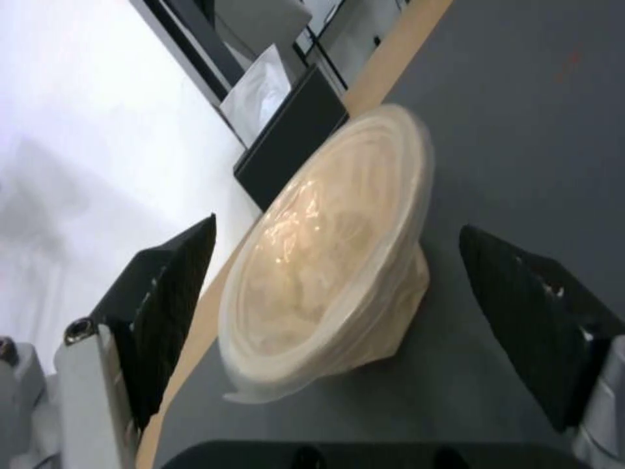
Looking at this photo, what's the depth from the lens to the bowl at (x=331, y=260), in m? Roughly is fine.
Approximately 0.23 metres.
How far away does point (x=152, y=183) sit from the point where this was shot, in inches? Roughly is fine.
Approximately 25 inches.
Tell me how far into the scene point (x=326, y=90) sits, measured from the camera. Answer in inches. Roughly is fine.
Approximately 21 inches.
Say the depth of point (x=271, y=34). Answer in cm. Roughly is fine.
Approximately 171 centimetres.
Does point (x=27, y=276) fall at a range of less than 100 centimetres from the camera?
Yes.
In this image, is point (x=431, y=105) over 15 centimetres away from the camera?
Yes.
